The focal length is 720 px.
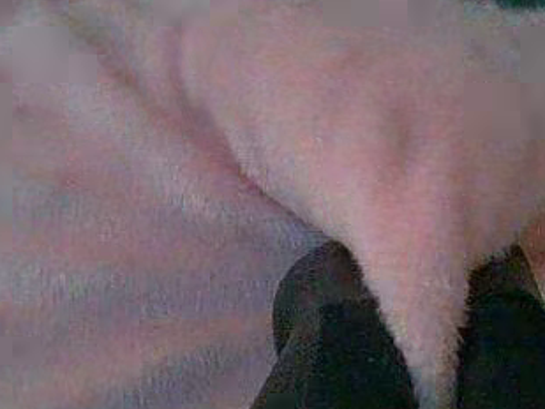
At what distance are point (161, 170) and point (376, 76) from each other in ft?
0.133

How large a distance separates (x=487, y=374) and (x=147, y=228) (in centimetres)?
6.4

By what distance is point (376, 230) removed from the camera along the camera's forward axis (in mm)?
76

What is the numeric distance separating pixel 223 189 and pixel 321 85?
0.023 meters

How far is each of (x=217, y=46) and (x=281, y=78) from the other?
23 millimetres

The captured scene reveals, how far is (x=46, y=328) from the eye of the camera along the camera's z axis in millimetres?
103

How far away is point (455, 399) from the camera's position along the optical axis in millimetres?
66

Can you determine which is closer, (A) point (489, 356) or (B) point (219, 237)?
(A) point (489, 356)

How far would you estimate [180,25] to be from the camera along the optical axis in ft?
0.453

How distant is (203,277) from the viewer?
10.6cm

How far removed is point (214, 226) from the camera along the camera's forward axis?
0.357 feet

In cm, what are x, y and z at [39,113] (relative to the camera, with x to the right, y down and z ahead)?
(-4.2, -1.7, 13.5)

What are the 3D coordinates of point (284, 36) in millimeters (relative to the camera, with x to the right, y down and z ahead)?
(2, -27, 114)

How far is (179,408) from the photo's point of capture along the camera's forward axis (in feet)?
0.313

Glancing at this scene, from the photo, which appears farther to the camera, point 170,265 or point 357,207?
point 170,265

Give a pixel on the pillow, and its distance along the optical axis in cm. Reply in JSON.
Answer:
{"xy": [369, 138], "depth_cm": 8.5}

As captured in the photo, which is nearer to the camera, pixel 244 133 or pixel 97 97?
pixel 244 133

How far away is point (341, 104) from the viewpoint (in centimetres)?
9.3
